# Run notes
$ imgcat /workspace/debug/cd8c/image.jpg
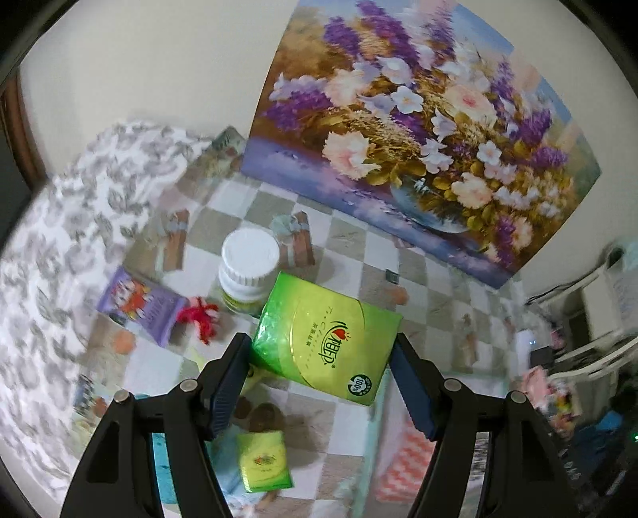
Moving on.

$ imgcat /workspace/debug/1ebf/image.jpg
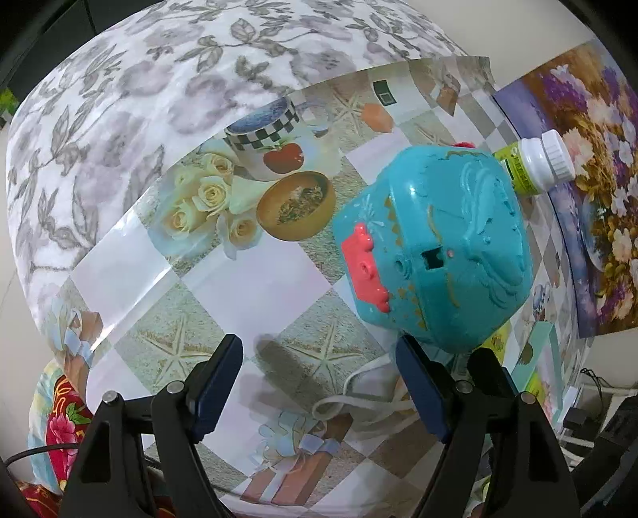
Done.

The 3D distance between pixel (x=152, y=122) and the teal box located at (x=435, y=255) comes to 193 mm.
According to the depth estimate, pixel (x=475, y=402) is 61 mm from the camera.
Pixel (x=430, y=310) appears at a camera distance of 75 mm.
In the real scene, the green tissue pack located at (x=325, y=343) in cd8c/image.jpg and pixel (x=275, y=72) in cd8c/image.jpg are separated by 337 mm, point to point.
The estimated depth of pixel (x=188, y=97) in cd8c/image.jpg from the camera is 334 mm.
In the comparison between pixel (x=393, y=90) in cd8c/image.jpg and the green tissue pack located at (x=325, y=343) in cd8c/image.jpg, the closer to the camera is the green tissue pack located at (x=325, y=343) in cd8c/image.jpg.
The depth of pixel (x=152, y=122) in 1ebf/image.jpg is 121 mm.
